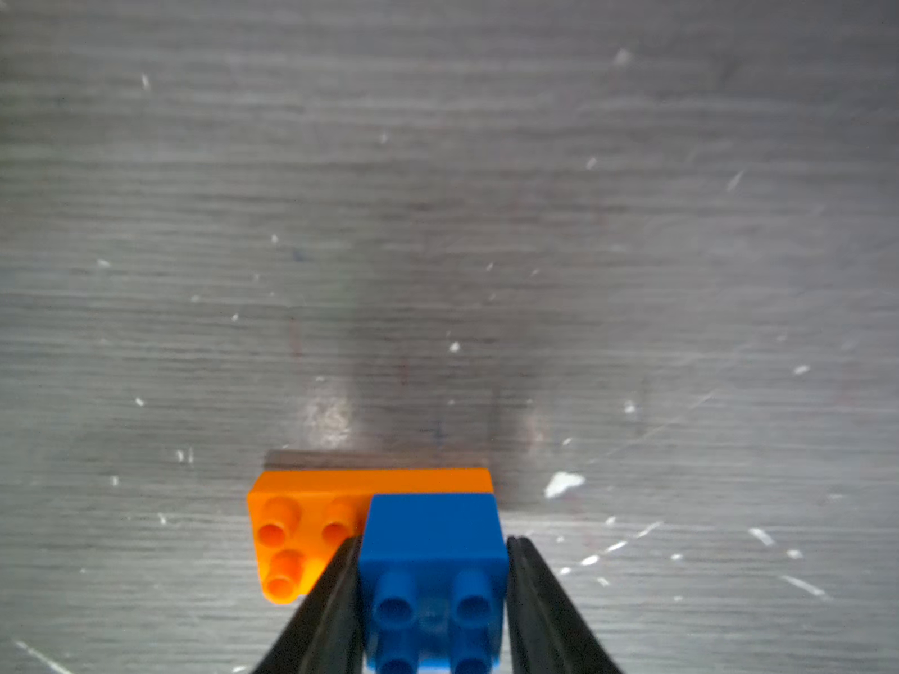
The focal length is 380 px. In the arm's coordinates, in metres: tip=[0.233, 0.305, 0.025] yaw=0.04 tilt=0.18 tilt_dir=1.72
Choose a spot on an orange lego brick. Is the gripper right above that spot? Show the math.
Orange lego brick: at (308, 506)
Going straight down, the gripper lands at: (452, 554)
Gap right in the image ≈ -0.038 m
Gap up in the image ≈ 0.009 m
Image right, in the arm's axes = (cos(yaw), sin(yaw)) = (cos(0.04), sin(0.04)) = (0.999, 0.040)
Image up, in the arm's axes = (-sin(yaw), cos(yaw)) = (-0.040, 0.999)
Move = gap right × image right + gap up × image up = -0.038 × (0.999, 0.040) + 0.009 × (-0.040, 0.999) = (-0.038, 0.007) m
New position = tip + move = (0.233, 0.305) + (-0.038, 0.007) = (0.195, 0.312) m
Length of the move = √((-0.038)² + 0.007²) = 0.039 m
Lined up (within 0.02 m)? 0.039 ≥ 0.02, so no
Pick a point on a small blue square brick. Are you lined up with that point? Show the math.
Small blue square brick: at (432, 553)
Going straight down, the gripper lands at: (452, 554)
Gap right in the image ≈ -0.005 m
Gap up in the image ≈ 0.010 m
Image right, in the arm's axes = (cos(yaw), sin(yaw)) = (cos(0.04), sin(0.04)) = (0.999, 0.040)
Image up, in the arm's axes = (-sin(yaw), cos(yaw)) = (-0.040, 0.999)
Move = gap right × image right + gap up × image up = -0.005 × (0.999, 0.040) + 0.010 × (-0.040, 0.999) = (-0.005, 0.010) m
New position = tip + move = (0.233, 0.305) + (-0.005, 0.010) = (0.228, 0.315) m
Length of the move = √((-0.005)² + 0.010²) = 0.011 m
Lined up (within 0.02 m)? 0.011 < 0.02, so yes
